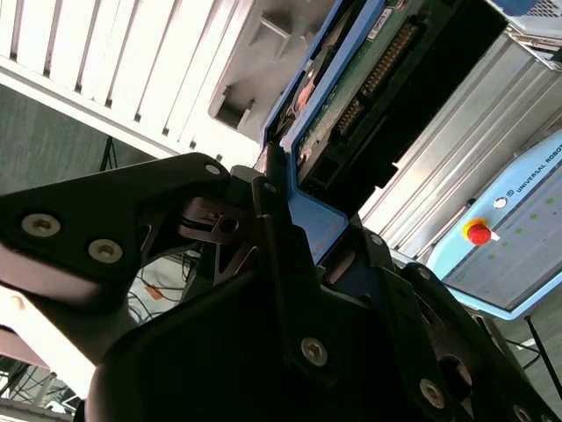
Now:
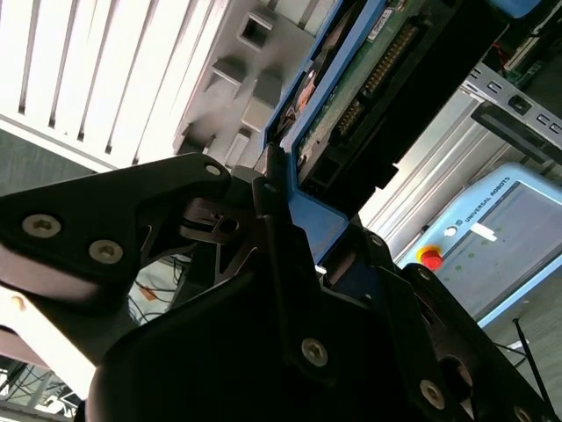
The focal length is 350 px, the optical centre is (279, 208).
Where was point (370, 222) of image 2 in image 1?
[409, 199]
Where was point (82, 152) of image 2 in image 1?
[110, 120]
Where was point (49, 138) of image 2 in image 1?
[74, 104]
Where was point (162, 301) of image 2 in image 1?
[168, 299]
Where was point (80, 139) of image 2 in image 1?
[108, 105]
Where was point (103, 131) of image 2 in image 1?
[132, 98]
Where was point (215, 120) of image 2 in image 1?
[255, 83]
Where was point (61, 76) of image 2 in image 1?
[90, 36]
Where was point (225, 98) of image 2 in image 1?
[267, 58]
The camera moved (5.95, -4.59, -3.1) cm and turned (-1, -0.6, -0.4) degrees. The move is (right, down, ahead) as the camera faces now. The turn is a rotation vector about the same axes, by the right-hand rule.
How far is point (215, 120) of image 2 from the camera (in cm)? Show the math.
In image 1: (255, 83)
Lens distortion: small
With the camera's turn undone = (255, 83) rotated by (1, 0.6, 0.4) degrees = (259, 76)
Disparity in x = 259 - 215 = 44 px
Pixels from centre = 259 - 279 = -20 px
Depth = (focal length × move right - pixels from centre × move ahead) / disparity = (350 × 5.95 - (-20) × (-3.1)) / 44 = (2082.5 - 62) / 44 = 2020.5 / 44 = 45.9 cm
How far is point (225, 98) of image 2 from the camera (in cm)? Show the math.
In image 1: (267, 58)
Lens distortion: small
With the camera's turn undone = (267, 58) rotated by (1, 0.6, 0.4) degrees = (272, 51)
Disparity in x = 272 - 225 = 47 px
Pixels from centre = 272 - 279 = -7 px
Depth = (focal length × move right - pixels from centre × move ahead) / disparity = (350 × 5.95 - (-7) × (-3.1)) / 47 = (2082.5 - 21.7) / 47 = 2060.8 / 47 = 43.8 cm
